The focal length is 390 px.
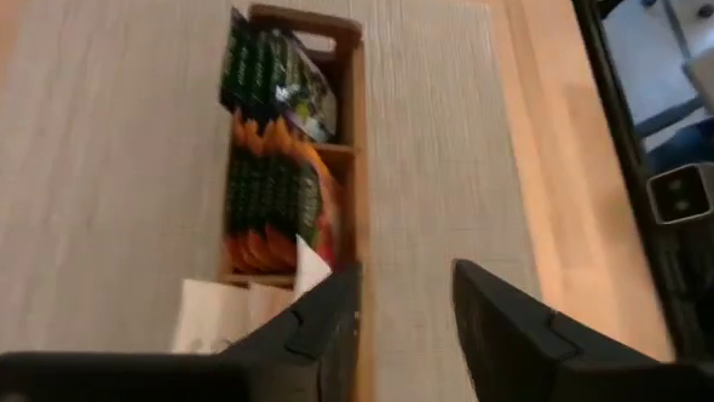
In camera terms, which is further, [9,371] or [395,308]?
[395,308]

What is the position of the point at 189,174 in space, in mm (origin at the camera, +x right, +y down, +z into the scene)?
(-110, -17, 260)

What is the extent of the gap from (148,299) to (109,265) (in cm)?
3.0

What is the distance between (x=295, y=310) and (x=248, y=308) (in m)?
0.117

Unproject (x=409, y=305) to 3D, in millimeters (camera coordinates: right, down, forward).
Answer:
(36, 72, 269)

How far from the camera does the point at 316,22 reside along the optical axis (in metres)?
0.245

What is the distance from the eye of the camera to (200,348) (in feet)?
0.550

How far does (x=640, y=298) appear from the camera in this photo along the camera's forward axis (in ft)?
1.049

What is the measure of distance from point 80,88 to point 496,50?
13.42 inches

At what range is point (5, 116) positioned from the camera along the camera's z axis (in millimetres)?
243

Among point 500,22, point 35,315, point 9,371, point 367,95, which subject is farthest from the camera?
point 500,22

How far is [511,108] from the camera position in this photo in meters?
0.350

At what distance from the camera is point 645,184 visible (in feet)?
1.127

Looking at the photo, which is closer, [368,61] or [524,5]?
[368,61]

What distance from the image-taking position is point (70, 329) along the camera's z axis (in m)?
0.214

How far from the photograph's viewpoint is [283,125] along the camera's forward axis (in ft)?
0.665

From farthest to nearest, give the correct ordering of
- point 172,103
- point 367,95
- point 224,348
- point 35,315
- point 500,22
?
point 500,22 → point 367,95 → point 172,103 → point 35,315 → point 224,348

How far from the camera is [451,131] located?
32.9 centimetres

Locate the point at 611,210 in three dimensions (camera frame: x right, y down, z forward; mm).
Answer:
(227, 8, 340)

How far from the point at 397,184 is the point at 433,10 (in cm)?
18.4

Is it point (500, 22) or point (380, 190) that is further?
point (500, 22)

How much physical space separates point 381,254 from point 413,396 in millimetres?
94

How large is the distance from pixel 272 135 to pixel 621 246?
1.025 feet
